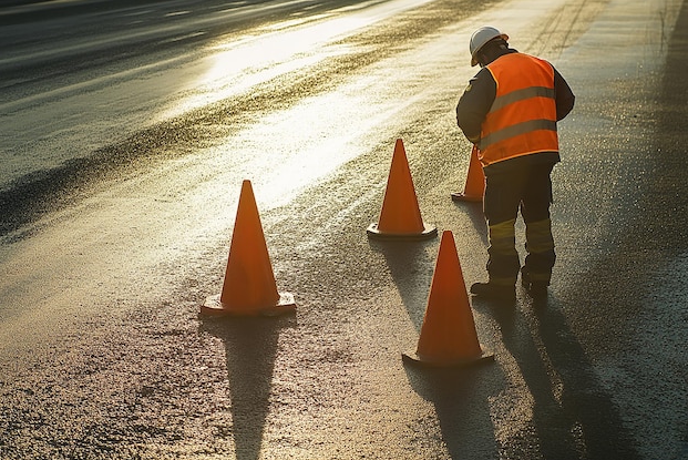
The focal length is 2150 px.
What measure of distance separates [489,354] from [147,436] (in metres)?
2.03

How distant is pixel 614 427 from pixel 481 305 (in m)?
2.95

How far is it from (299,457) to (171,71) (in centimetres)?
2093

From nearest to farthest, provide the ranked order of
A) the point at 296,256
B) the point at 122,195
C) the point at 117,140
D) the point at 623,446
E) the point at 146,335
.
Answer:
the point at 623,446, the point at 146,335, the point at 296,256, the point at 122,195, the point at 117,140

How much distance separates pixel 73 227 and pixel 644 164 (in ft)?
17.8

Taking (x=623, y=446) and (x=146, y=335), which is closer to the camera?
(x=623, y=446)

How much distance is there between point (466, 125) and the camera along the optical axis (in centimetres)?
1116

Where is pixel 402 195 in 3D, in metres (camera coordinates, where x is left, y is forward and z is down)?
(-0.37, 13.50, -0.22)

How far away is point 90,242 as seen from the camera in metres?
13.4

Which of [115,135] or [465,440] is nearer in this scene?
[465,440]

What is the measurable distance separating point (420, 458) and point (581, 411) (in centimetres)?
95

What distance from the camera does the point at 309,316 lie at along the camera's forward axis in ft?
35.2

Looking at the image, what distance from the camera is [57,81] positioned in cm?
2662

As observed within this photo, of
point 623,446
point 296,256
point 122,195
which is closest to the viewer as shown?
point 623,446

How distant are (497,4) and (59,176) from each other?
33271mm

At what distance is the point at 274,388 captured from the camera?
8.96 m

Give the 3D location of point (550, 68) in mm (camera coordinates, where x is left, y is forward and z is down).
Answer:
(-1096, 11433, -861)

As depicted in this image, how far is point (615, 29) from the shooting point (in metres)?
38.2

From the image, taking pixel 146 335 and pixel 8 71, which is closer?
pixel 146 335

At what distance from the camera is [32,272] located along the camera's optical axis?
12243mm

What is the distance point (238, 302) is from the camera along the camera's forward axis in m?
10.8

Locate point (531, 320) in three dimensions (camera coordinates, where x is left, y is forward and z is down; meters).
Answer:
(-0.92, 10.55, 0.45)

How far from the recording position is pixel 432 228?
45.2ft
